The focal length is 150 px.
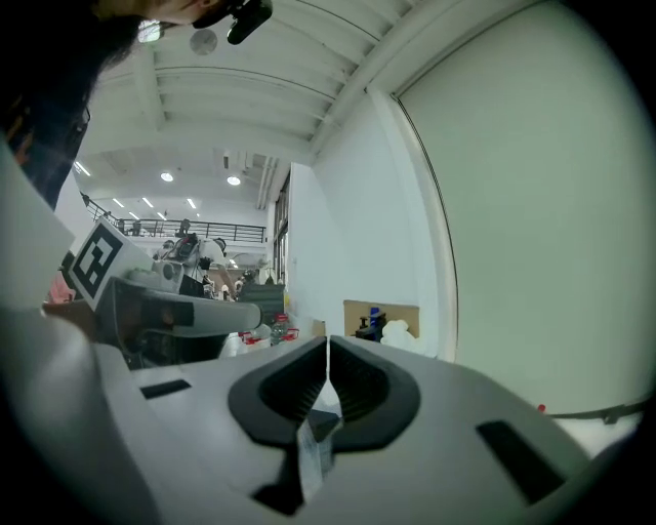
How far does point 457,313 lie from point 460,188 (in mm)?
592

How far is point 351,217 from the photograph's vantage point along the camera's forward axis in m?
1.102

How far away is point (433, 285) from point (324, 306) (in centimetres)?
103.4

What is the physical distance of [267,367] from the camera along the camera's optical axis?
60mm

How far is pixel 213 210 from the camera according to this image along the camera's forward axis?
17.991 ft

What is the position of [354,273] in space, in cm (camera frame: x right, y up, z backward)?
(17.9, -9.5, -104.6)

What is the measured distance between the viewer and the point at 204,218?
5360mm

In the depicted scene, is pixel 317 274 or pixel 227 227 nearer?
pixel 317 274

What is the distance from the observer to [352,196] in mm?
1100

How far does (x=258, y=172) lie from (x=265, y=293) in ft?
17.719

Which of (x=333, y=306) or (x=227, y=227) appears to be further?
(x=227, y=227)

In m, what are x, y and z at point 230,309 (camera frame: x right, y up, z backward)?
(-0.085, -0.043, -0.117)

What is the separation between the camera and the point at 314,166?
183.7 centimetres

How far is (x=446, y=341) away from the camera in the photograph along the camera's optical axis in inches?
20.57

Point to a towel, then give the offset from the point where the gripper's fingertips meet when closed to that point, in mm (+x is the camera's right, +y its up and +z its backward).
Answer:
(397, 329), offset (292, -237, -467)

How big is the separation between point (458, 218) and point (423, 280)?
0.353 metres

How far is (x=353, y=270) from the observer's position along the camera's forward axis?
3.481ft

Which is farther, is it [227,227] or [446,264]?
[227,227]
